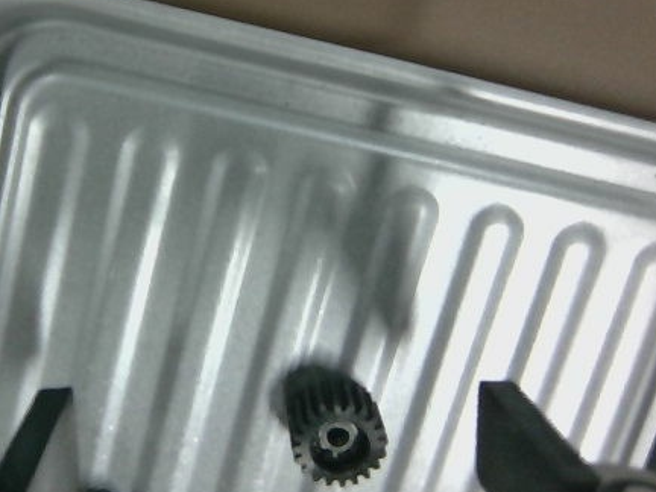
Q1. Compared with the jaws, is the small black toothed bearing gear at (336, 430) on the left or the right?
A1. The answer is right.

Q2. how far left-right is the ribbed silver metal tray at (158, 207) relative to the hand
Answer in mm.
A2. Looks like 26 mm to the left.

